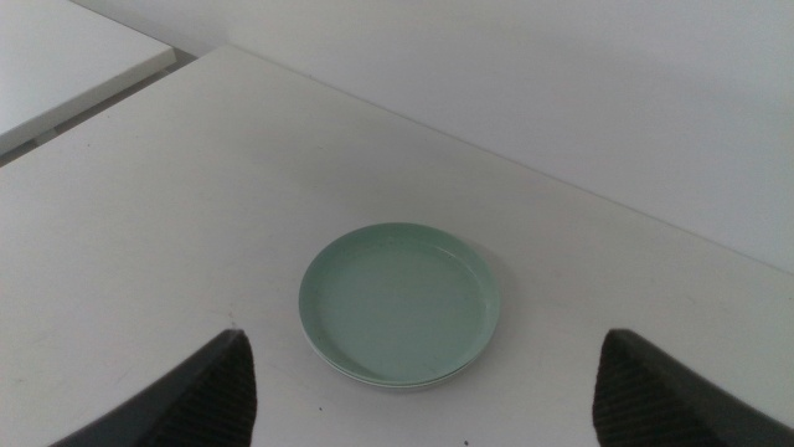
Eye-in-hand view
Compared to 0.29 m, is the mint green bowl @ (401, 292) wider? nope
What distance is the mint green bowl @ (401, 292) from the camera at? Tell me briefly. Relative to the camera, the mint green bowl @ (401, 292) sits at a depth of 553 mm.
